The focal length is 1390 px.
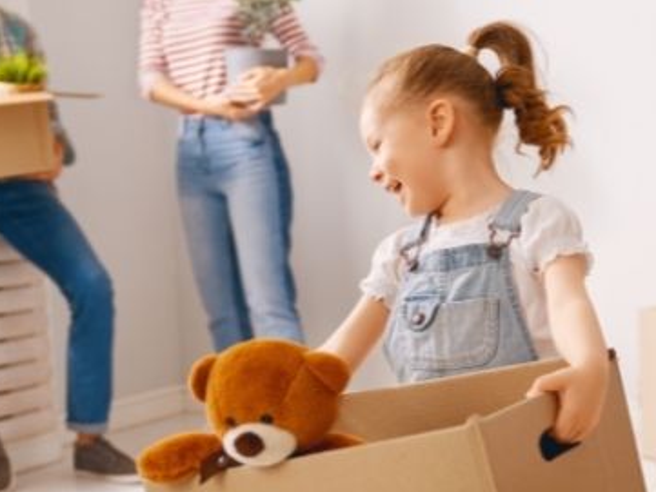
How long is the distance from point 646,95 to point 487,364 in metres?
2.34

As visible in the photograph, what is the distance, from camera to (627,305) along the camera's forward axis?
12.6 feet

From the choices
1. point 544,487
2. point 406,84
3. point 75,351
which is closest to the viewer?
point 544,487

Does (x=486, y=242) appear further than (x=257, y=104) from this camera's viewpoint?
No

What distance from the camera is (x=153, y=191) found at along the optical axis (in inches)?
181

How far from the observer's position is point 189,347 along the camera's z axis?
471 centimetres

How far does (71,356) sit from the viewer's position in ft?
12.1

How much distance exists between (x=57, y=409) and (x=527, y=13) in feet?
5.76

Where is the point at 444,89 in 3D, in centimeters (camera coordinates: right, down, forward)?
(13, -18, 158)

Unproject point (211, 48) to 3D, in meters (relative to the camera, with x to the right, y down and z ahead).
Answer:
(-0.33, -0.56, 3.99)

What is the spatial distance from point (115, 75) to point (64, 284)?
0.99 metres

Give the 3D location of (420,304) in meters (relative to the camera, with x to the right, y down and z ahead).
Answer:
(0.11, 0.07, 1.62)

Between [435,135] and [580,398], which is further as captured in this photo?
[435,135]

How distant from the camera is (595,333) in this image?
141cm

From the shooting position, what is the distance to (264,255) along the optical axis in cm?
398

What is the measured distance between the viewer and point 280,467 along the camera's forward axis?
1190 millimetres

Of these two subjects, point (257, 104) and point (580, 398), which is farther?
point (257, 104)

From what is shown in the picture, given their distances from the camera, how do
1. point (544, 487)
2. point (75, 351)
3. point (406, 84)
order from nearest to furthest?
1. point (544, 487)
2. point (406, 84)
3. point (75, 351)

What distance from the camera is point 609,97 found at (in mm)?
3842

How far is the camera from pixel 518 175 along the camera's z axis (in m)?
3.96

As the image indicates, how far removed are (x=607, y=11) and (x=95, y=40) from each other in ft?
5.18

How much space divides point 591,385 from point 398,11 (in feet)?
9.84

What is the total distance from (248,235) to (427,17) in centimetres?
85
